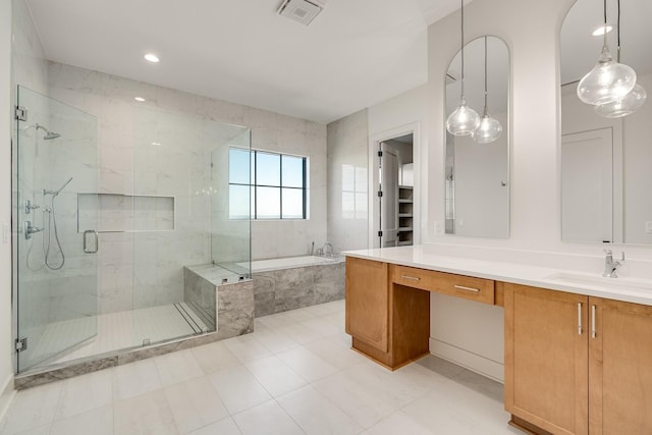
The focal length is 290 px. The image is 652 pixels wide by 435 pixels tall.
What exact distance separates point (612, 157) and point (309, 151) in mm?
3890

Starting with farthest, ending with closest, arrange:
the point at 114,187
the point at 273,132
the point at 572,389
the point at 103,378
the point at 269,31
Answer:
the point at 273,132
the point at 114,187
the point at 269,31
the point at 103,378
the point at 572,389

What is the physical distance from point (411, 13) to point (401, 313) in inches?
93.6

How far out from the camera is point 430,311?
256 centimetres

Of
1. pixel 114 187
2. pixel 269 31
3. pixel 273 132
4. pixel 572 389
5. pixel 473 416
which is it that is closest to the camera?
pixel 572 389

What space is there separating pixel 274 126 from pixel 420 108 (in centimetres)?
217

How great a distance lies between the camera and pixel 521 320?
5.05 ft

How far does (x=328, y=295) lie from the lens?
406cm

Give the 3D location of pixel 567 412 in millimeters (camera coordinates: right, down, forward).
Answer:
(1135, 913, 1384)

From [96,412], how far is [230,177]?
2333 mm

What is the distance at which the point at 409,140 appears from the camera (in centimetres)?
523

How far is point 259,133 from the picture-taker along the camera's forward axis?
14.5ft

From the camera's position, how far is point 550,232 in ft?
5.97

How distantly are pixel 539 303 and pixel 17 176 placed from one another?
3.33 metres

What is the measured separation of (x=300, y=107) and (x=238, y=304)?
2.91 m

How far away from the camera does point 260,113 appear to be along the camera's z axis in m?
4.42

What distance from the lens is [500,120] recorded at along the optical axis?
6.84ft

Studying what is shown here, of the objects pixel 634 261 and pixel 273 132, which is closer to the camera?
pixel 634 261

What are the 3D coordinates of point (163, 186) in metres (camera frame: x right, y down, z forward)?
(-1.90, -0.36, 3.45)

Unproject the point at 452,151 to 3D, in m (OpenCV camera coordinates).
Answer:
(1.03, -0.54, 2.40)

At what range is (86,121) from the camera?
2.89m

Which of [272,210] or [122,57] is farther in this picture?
[272,210]
